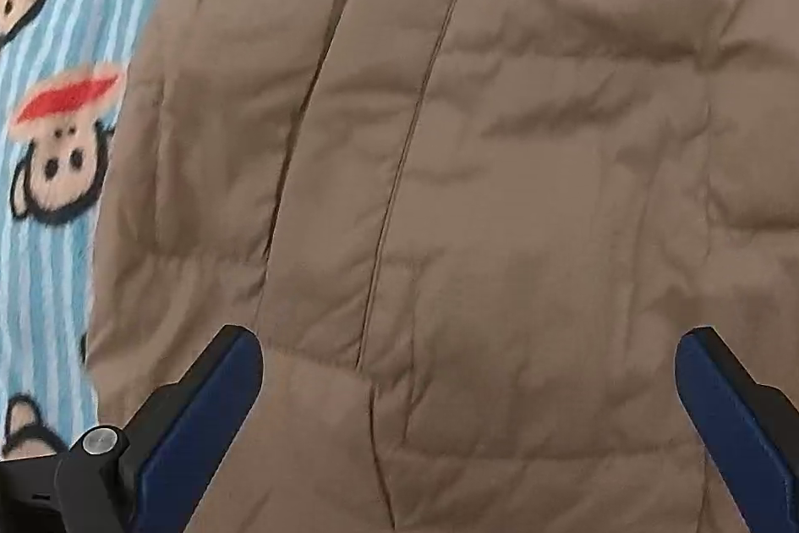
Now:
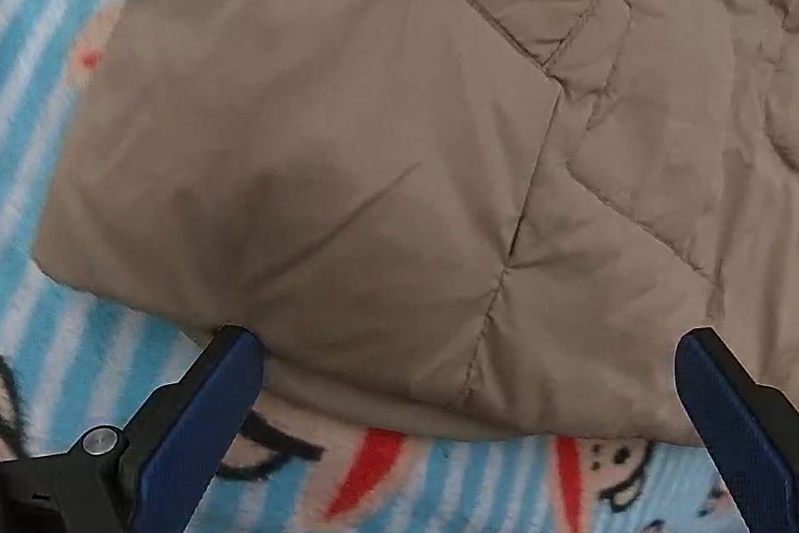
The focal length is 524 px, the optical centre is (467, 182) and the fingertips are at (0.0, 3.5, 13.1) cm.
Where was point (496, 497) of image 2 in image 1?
out of view
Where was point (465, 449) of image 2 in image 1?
out of view
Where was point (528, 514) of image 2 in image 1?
out of view
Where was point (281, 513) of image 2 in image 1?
out of view
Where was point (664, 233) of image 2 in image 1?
[555, 450]
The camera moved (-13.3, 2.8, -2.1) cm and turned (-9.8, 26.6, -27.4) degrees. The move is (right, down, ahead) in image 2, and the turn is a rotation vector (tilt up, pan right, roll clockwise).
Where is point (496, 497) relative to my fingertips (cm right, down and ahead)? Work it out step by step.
In image 1: out of view, so can't triangulate
Depth: about 15.8 cm
Right of the camera: about 1.0 cm
Down from the camera: about 10.9 cm
From the fingertips = (right, down, depth) - fingertips = (1.0, 10.9, 15.8) - (0.0, 3.5, 13.1) = (1.0, 7.4, 2.7) cm
Between the fingers? no
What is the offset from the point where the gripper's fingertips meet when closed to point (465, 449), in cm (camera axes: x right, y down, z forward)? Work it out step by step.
In image 1: out of view, so can't triangulate
Depth: about 15.3 cm
Right of the camera: about -0.1 cm
Down from the camera: about 8.6 cm
From the fingertips = (right, down, depth) - fingertips = (-0.1, 8.6, 15.3) - (0.0, 3.5, 13.1) = (-0.1, 5.1, 2.2) cm
Between the fingers? no
